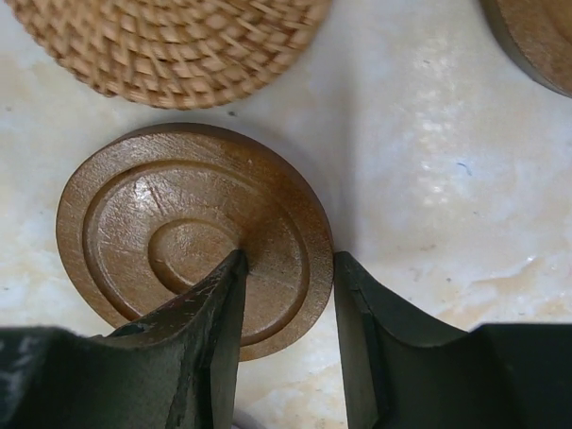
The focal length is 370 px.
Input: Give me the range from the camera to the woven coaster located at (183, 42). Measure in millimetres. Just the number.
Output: 113
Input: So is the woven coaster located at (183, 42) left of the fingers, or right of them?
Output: left
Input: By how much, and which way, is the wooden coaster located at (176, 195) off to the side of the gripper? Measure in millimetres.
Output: left 42
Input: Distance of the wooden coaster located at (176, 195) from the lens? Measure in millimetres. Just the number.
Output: 135
